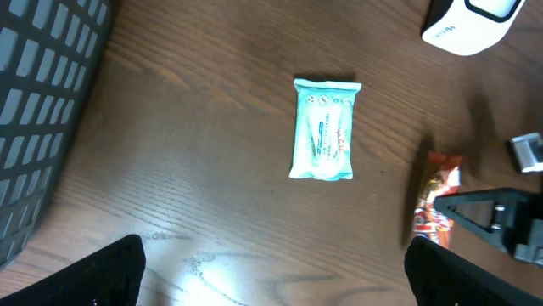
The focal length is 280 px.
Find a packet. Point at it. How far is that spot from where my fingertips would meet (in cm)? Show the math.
Where the fingertips would meet: pixel (270, 251), depth ≈ 9.5 cm
Packet: pixel (321, 160), depth ≈ 36.0 cm
Forward = object depth - fingertip depth = 36.0 - 9.5 = 26.5 cm
Right of the fingertips ≈ 6.4 cm
Down from the fingertips ≈ -2.5 cm
Straight-line distance = √(forward² + right² + down²) = √(26.5² + 6.4² + (-2.5)²) = 27.4 cm
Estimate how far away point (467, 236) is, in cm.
44.2
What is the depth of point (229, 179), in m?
0.366
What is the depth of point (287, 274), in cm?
39.0
